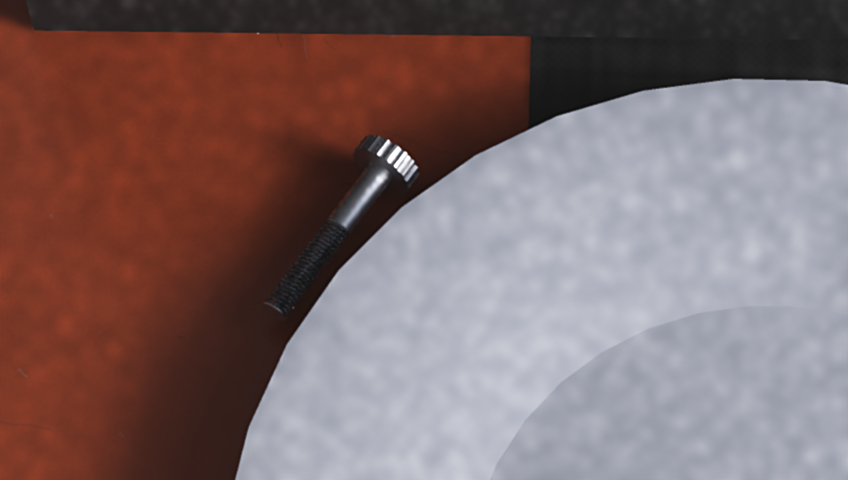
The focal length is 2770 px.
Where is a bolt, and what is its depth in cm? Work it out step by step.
Position in the image: (374, 178)
Opposite edges: (272, 315), (398, 147)
Apparent size = √((398 − 272)² + (315 − 147)²) = 210 px
Physical size ≈ 4.5 cm
Distance = focal length × physical size ÷ apparent size = 2770 × 4.5 ÷ 210 = 59.4 cm
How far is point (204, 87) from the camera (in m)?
0.607
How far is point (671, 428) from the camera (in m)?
0.566
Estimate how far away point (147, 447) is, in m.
0.571
